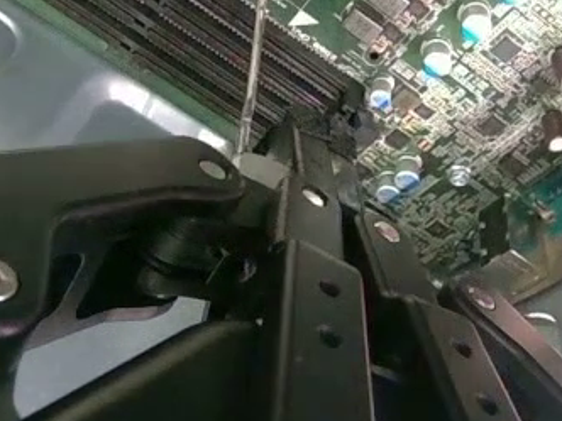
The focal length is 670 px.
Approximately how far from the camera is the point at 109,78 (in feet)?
0.706

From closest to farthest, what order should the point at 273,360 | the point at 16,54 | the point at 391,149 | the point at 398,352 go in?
the point at 273,360 < the point at 398,352 < the point at 16,54 < the point at 391,149

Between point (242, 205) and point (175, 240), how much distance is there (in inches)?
0.58

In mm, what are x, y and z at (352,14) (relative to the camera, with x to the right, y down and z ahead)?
(20, -54, 182)

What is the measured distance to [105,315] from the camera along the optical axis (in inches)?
4.03

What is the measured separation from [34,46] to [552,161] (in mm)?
166

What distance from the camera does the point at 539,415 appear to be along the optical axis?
0.335 feet

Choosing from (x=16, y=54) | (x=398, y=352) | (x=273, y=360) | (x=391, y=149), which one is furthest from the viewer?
(x=391, y=149)

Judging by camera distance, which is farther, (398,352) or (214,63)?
(214,63)

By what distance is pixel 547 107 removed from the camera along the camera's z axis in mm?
200

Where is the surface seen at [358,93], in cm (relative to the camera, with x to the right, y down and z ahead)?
(2.3, -3.5, 20.2)

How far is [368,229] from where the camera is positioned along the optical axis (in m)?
0.122

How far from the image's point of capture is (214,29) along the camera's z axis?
0.200 meters

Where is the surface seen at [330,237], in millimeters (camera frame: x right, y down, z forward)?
(8, 4, 110)

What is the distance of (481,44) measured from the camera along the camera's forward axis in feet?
0.622

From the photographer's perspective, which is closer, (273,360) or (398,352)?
(273,360)

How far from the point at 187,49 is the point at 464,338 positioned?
140 mm

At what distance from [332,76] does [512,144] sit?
6.1 centimetres

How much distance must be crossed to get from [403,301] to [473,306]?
0.063ft

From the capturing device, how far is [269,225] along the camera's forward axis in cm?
11.1

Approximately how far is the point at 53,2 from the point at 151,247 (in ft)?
0.425

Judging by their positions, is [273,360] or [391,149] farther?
[391,149]

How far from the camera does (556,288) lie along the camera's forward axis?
0.209 metres
